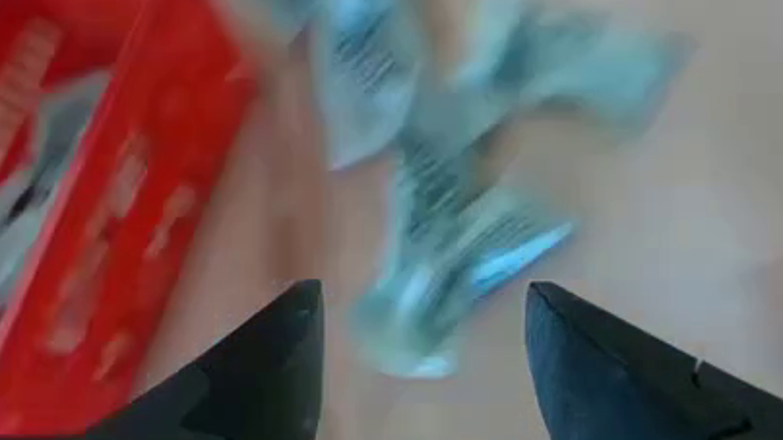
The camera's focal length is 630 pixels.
> In the wrist camera image, does the gripper need to move up or down to point straight at the basket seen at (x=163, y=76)? Answer in JSON.
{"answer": "up"}
> Is the basket on the gripper's right or left side? Answer in JSON.
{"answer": "left"}
> Still short of the basket after the jaws advance 10 centimetres straight ahead? Answer in JSON.
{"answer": false}
